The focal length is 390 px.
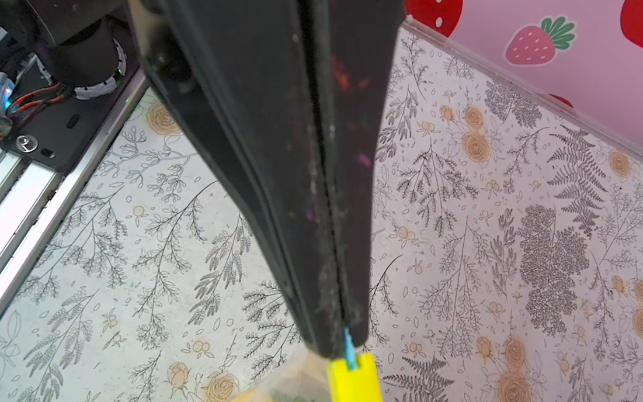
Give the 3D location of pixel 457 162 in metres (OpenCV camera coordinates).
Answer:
(0.171, -0.044, 0.480)

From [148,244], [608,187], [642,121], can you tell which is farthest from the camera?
[642,121]

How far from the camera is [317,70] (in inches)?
2.47

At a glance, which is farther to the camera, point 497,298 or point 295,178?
point 497,298

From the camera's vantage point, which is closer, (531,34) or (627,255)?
(627,255)

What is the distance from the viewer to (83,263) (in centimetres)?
36.6

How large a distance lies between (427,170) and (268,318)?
24.5 centimetres

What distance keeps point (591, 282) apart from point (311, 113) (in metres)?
0.533

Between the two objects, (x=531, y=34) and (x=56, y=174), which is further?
(x=531, y=34)

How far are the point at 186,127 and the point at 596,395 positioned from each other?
51.7cm

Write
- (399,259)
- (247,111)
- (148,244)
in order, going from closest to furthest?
(247,111)
(148,244)
(399,259)

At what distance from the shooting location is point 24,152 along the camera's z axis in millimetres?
382

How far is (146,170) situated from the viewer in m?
0.406

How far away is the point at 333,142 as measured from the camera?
6.5 cm

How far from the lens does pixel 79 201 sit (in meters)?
0.385

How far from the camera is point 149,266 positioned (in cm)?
37.4

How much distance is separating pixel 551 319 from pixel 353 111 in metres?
0.473

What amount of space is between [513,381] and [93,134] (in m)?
0.486

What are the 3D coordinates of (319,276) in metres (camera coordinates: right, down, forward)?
(0.000, 0.013, 0.069)

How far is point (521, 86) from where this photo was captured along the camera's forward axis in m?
0.613

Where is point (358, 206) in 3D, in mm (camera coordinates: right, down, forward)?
(7, 1, 69)

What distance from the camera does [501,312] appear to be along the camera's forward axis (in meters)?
0.418

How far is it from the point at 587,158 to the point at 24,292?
65.9 cm
